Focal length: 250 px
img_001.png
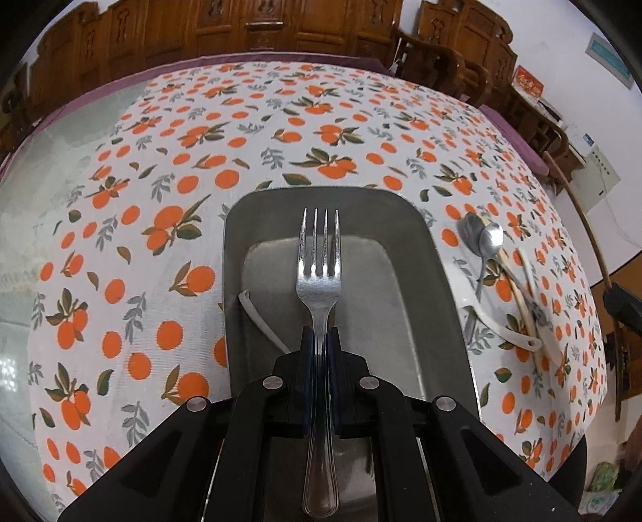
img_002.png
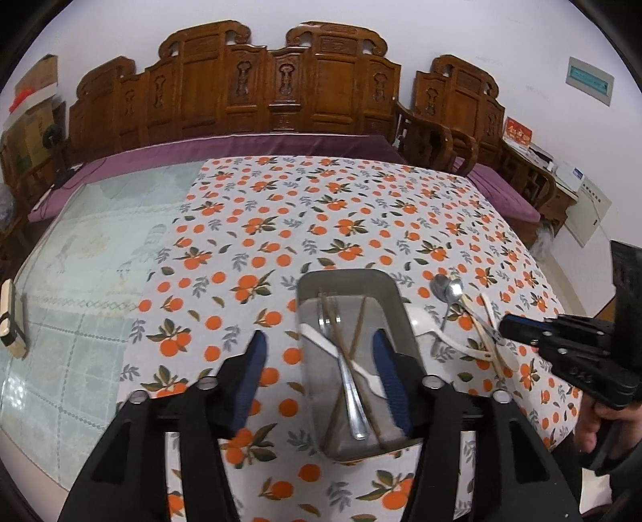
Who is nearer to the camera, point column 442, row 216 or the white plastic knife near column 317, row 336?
white plastic knife near column 317, row 336
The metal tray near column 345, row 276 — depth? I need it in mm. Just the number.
304
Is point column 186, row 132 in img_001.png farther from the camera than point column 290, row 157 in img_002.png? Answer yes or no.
no
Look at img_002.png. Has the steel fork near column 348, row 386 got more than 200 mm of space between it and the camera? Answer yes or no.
yes
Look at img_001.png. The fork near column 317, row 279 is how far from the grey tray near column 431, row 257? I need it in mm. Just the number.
72
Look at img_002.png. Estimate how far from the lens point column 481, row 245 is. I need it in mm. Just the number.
461
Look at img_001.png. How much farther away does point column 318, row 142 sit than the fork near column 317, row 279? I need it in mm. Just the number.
104
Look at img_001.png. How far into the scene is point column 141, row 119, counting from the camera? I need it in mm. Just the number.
240
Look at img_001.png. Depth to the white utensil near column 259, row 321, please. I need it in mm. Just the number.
153
